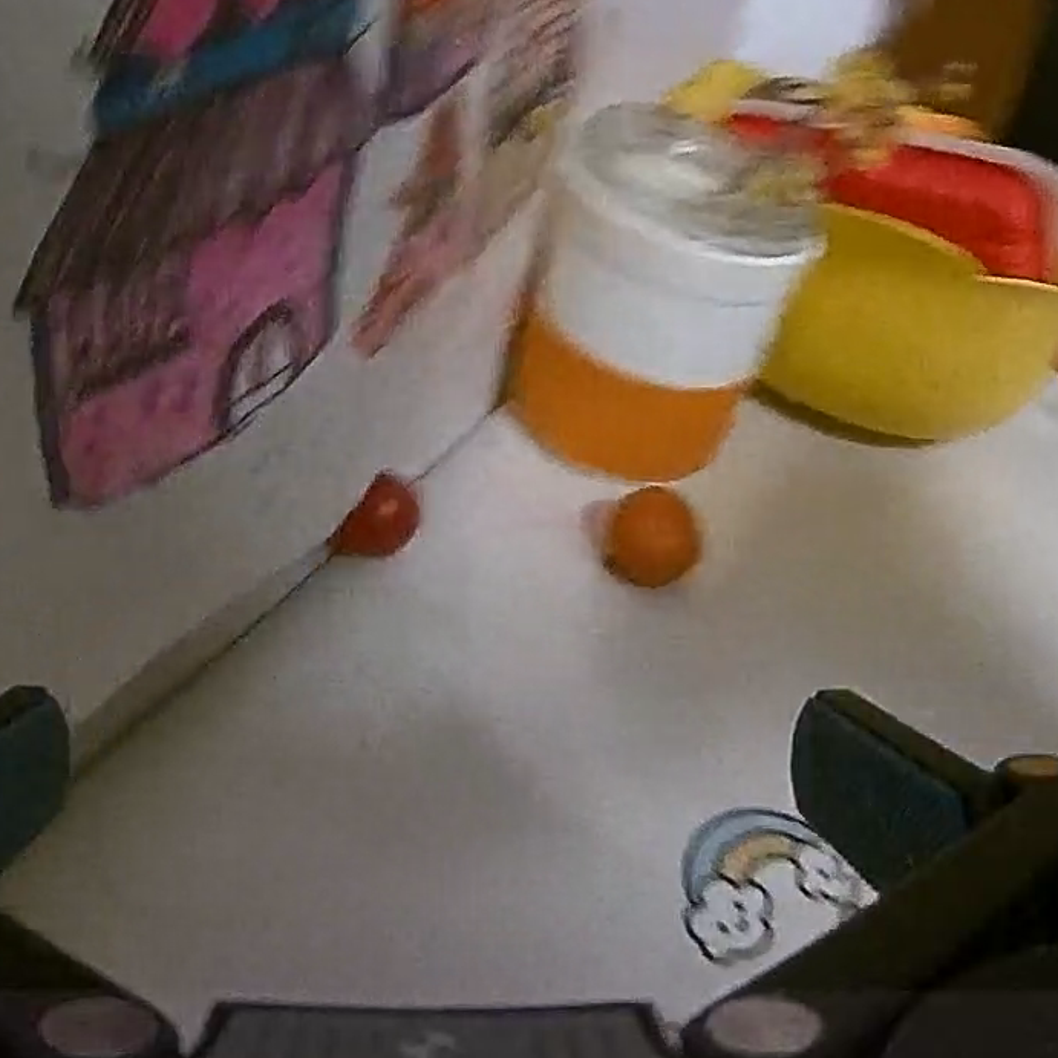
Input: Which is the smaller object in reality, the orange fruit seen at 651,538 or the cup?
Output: the orange fruit
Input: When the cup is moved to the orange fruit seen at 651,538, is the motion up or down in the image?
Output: down
